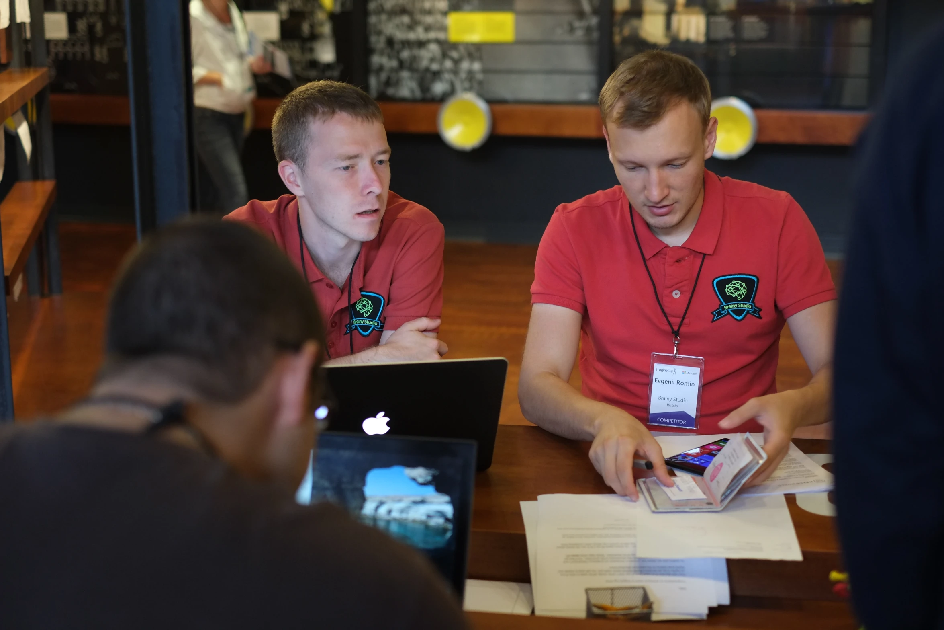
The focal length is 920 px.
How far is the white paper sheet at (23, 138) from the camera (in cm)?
354.3
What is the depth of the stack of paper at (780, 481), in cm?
147.5
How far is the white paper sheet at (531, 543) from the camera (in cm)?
129.9
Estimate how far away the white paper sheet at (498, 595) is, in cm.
123.0
